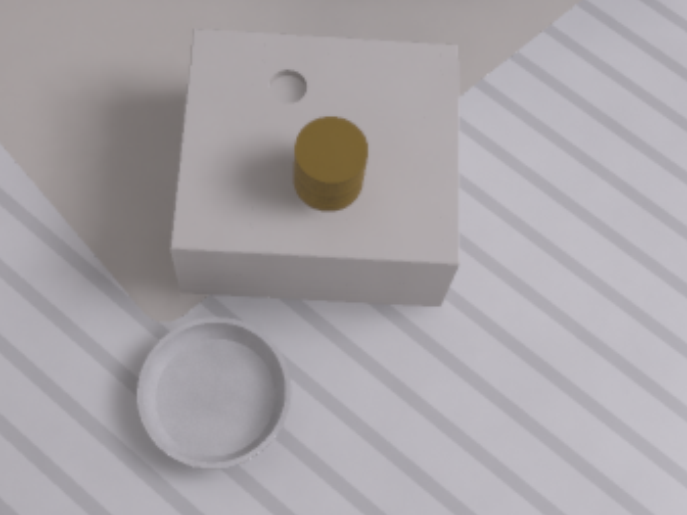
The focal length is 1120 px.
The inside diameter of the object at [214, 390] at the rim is 5.7 centimeters.
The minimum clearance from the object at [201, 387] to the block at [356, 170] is 1.4 centimeters.
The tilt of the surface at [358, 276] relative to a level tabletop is 90°.
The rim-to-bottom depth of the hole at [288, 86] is 0.5 centimeters.
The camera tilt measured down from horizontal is 69°.
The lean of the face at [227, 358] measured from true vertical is 90°.
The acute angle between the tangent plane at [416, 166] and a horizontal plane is 0°.
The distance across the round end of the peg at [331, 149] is 2.8 centimeters.
